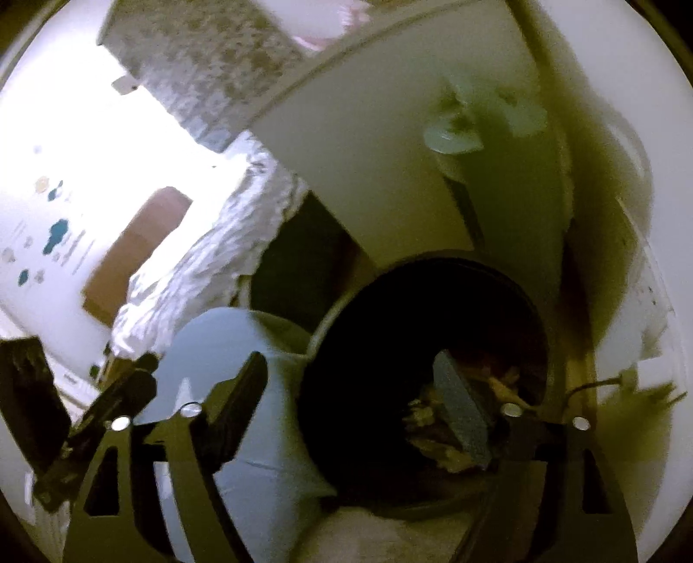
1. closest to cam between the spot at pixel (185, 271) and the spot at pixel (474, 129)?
the spot at pixel (474, 129)
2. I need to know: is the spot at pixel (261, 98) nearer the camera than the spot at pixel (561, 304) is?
yes
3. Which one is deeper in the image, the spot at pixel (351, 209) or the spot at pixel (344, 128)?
the spot at pixel (351, 209)
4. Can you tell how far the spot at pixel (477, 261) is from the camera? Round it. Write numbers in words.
twenty-six centimetres
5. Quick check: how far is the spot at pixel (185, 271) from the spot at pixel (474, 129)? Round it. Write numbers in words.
one hundred fifty-one centimetres
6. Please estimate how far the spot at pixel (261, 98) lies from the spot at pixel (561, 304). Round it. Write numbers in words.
eighty-four centimetres
